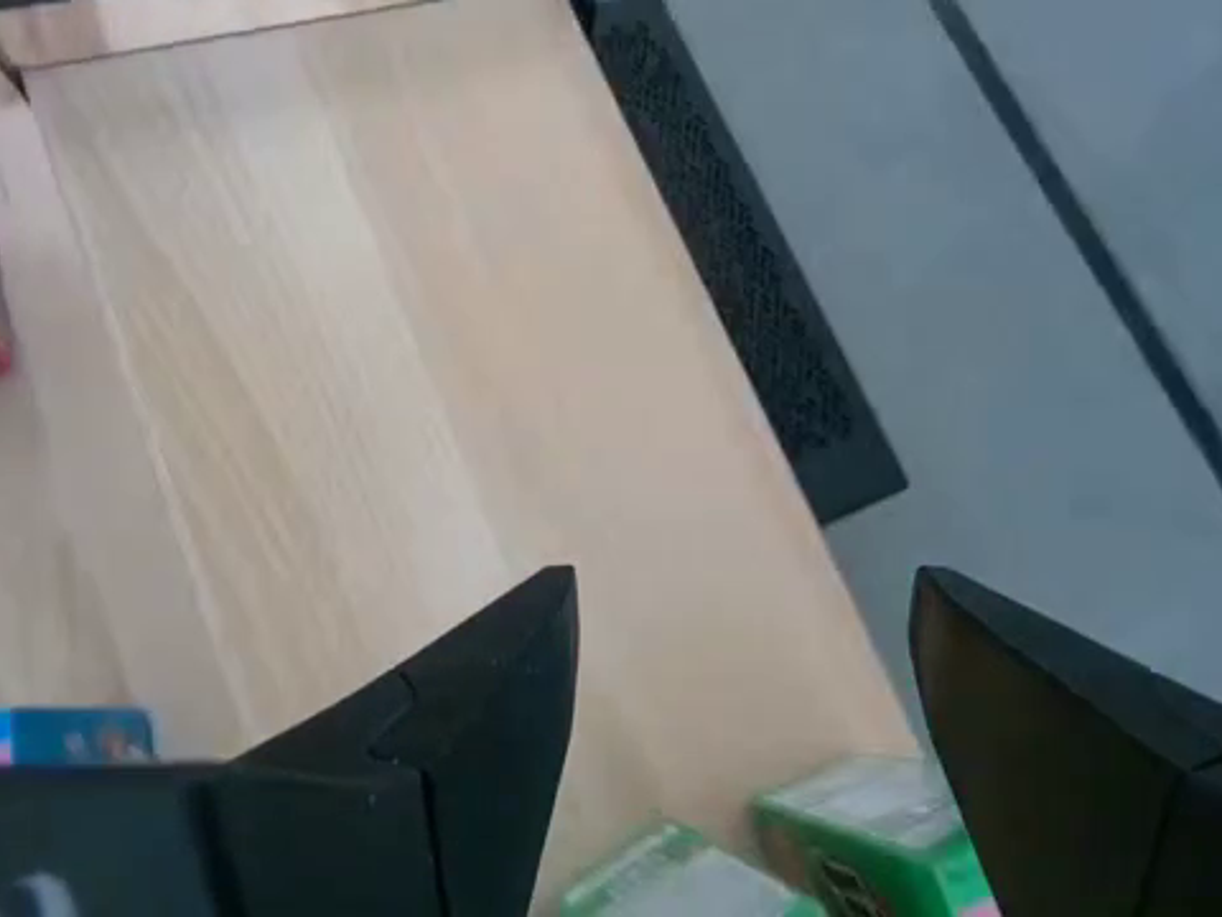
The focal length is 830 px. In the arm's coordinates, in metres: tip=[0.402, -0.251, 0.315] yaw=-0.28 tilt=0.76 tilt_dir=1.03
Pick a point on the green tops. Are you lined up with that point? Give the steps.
Green tops: pixel (866, 846)
Where the gripper would land if lowered vertically: (577, 706)
Gap right in the image ≈ 0.057 m
Gap up in the image ≈ -0.036 m
Image right, in the arm's axes = (cos(yaw), sin(yaw)) = (cos(-0.28), sin(-0.28)) = (0.961, -0.276)
Image up, in the arm's axes = (-sin(yaw), cos(yaw)) = (0.276, 0.961)
Move = gap right × image right + gap up × image up = 0.057 × (0.961, -0.276) + (-0.036) × (0.276, 0.961) = (0.045, -0.050) m
Target = tip + move = (0.402, -0.251) + (0.045, -0.050) = (0.447, -0.301) m
Distance to move = √(0.045² + (-0.050)²) = 0.067 m
Lined up (within 0.02 m)? 0.067 ≥ 0.02, so no
